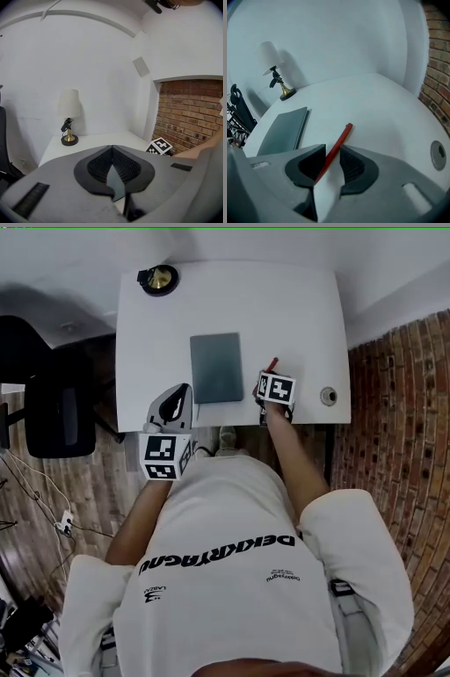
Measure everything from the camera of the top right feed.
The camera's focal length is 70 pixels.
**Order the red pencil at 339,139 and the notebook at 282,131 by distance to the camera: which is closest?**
the red pencil

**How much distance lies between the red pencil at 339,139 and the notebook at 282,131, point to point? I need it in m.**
about 0.173 meters

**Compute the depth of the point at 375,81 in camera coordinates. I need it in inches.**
about 11.9 inches

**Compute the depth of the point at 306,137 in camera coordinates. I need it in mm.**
about 146 millimeters

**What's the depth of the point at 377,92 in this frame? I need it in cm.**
about 23.0 centimeters

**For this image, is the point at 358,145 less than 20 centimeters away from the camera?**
yes

